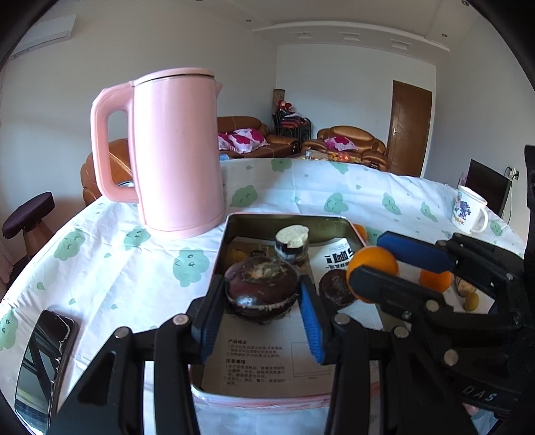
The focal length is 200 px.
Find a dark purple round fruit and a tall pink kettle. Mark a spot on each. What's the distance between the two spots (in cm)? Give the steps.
Dark purple round fruit: at (261, 287), depth ≈ 10.0 cm
Tall pink kettle: at (174, 154), depth ≈ 22.5 cm
Gap across the image ≈ 16.2 cm
Depth gap = 22.5 − 10.0 = 12.5 cm
Total distance = √(gap across the image² + depth gap²) = √(16.2² + 12.5²) = 20.5 cm
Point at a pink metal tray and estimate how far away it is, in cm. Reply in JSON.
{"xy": [287, 219], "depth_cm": 24.6}
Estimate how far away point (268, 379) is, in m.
0.122
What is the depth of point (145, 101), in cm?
18.0
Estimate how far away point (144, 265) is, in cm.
22.1
